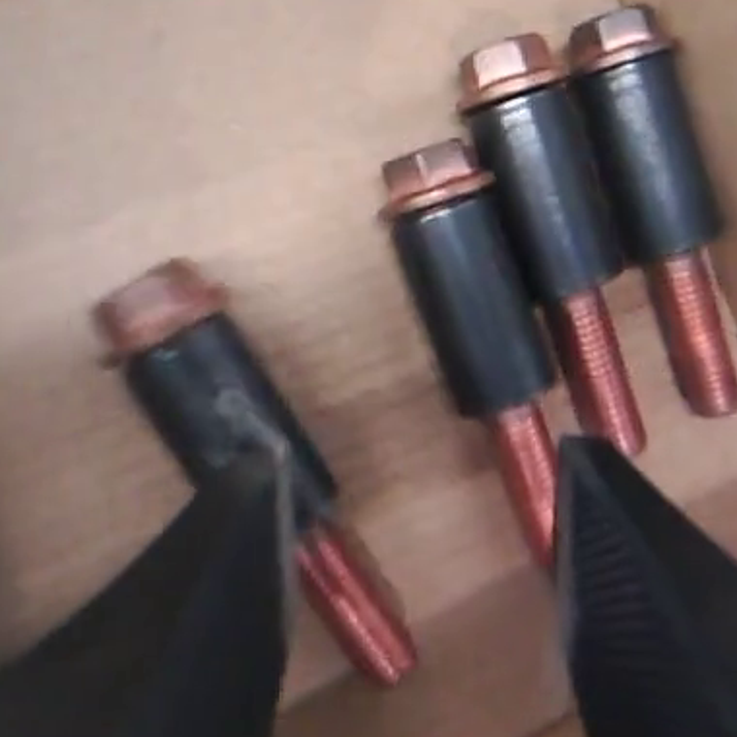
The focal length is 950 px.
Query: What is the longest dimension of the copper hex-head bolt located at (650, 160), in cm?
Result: 7.5 cm, roughly.
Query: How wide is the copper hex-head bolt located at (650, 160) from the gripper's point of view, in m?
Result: My estimate is 0.017 m.
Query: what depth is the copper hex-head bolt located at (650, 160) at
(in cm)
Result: About 16.4 cm from the camera.
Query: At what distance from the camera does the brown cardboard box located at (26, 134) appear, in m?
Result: Around 0.152 m.
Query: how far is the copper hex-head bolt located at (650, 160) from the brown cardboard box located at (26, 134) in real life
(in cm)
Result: Close to 10.3 cm.
